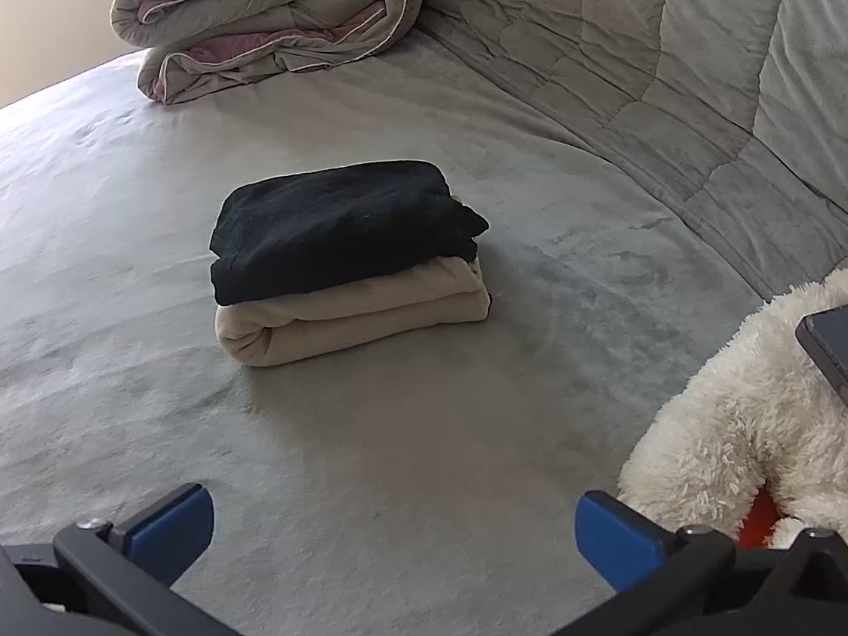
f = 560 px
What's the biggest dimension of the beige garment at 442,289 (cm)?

18.2 cm or so.

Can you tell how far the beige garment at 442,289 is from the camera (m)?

Maybe 0.363 m.

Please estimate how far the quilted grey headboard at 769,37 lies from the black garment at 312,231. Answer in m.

Approximately 0.410 m.

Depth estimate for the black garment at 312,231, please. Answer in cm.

Around 34.2 cm.

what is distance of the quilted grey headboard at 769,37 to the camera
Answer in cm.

Maybe 33.4 cm.

